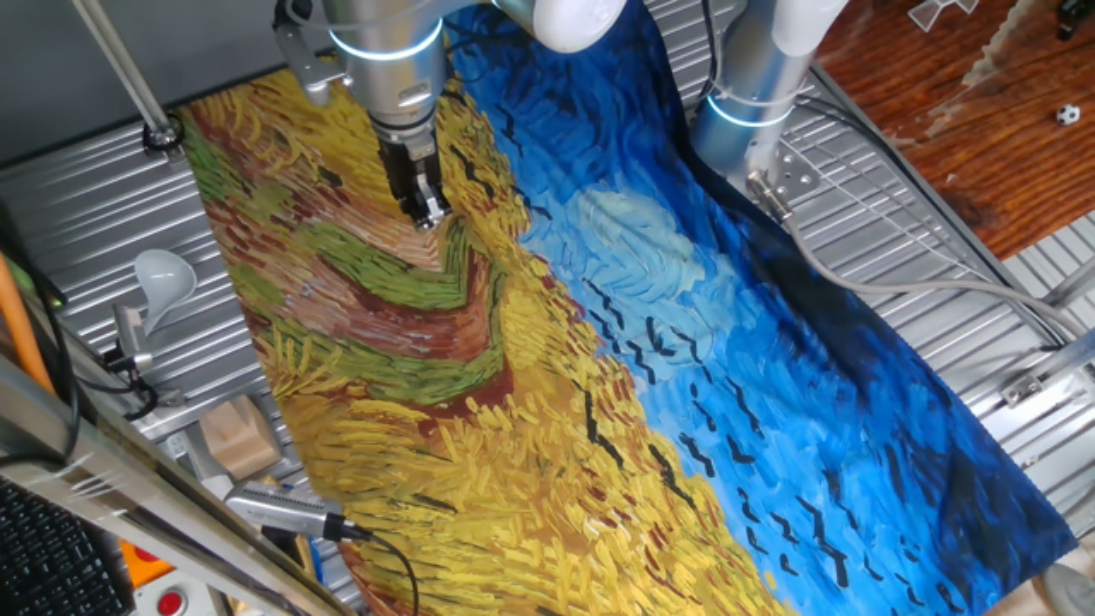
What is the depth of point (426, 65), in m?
0.712
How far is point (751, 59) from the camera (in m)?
0.987
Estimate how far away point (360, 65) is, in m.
0.701
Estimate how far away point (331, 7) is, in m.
0.651
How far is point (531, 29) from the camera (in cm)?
64.9
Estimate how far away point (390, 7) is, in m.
0.637
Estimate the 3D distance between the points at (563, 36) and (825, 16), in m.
0.442
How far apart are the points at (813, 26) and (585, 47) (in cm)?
39.9
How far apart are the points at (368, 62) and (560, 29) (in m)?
0.182
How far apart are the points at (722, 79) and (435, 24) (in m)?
0.488
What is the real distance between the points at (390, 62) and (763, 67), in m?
0.515
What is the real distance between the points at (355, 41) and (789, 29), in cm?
52.1
